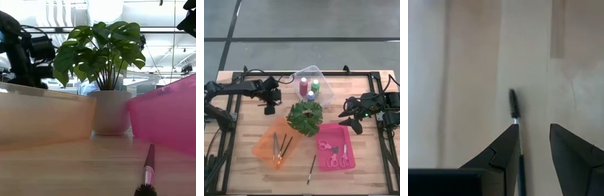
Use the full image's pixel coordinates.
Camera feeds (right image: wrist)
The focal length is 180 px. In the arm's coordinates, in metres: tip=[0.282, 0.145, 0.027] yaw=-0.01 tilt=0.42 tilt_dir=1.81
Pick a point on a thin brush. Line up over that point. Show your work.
Thin brush: pixel (514, 104)
Going straight down, the gripper lands at: (536, 124)
Offset right in the image ~ -0.018 m
Offset up in the image ~ 0.017 m
Image right, in the arm's axes = (cos(yaw), sin(yaw)) = (cos(-0.01), sin(-0.01)) = (1.000, -0.010)
Image up, in the arm's axes = (-sin(yaw), cos(yaw)) = (0.010, 1.000)
Move = offset right * image right + offset up * image up = -0.018 * (1.000, -0.010) + 0.017 * (0.010, 1.000) = (-0.018, 0.017) m
Target = tip + move = (0.282, 0.145) + (-0.018, 0.017) = (0.264, 0.162) m
Length of the move = sqrt((-0.018)**2 + 0.017**2) = 0.025 m
Already lined up (within 0.02 m)? 0.025 >= 0.02, so no
